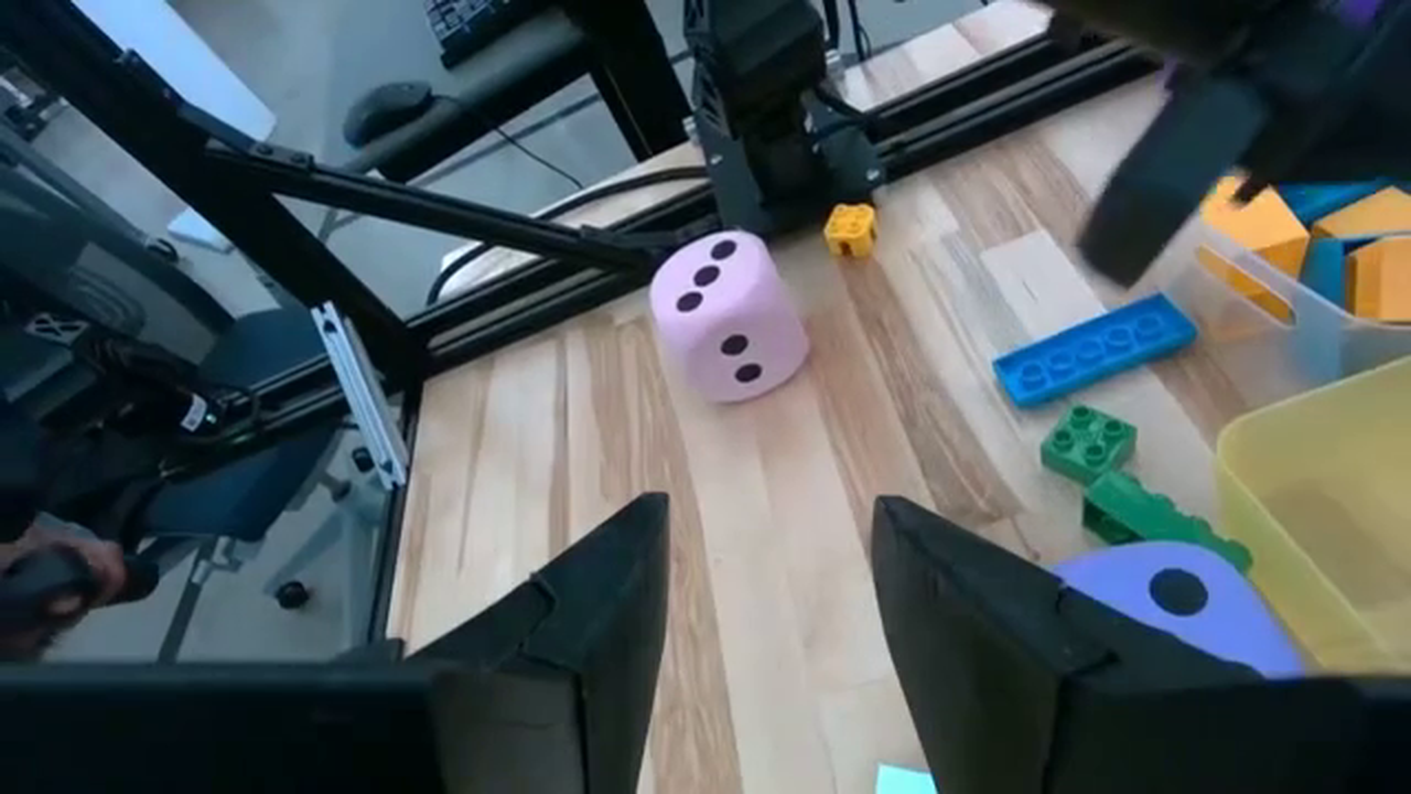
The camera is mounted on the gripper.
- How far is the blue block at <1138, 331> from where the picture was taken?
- 14.9 in
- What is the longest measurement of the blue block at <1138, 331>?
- 3.9 in
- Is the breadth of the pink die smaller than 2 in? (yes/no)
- no
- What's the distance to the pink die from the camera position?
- 16.5 in
